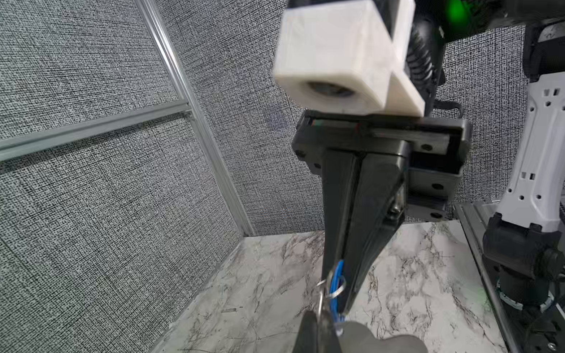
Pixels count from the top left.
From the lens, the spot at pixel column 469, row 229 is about 530 mm away.
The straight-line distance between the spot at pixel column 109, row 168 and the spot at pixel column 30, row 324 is 305 mm.
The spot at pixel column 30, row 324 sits 487 mm from the camera.
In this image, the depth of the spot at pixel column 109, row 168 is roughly 632 mm.
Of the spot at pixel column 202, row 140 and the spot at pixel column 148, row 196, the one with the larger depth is the spot at pixel column 202, row 140.
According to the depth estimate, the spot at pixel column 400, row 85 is 95 mm from the camera.
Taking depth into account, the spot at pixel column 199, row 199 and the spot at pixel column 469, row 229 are 786 mm apart.
